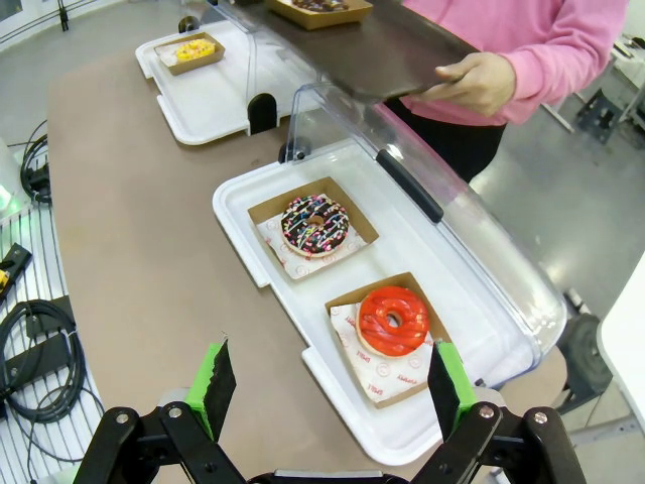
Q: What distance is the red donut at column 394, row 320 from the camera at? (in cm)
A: 44.8
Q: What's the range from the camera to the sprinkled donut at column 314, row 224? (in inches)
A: 19.6
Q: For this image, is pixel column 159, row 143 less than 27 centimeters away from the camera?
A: no
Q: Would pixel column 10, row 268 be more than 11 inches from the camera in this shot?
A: yes
